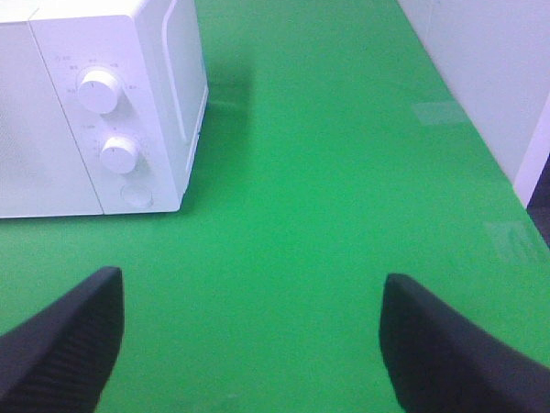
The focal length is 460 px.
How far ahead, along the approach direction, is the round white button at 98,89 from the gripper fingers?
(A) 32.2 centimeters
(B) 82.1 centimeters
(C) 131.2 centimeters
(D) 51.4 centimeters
(A)
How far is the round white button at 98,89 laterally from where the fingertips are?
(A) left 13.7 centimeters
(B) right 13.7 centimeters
(A)
